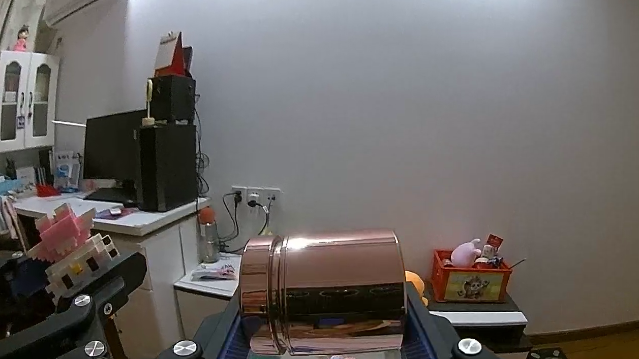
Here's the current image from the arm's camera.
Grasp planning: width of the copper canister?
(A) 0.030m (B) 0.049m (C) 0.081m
B
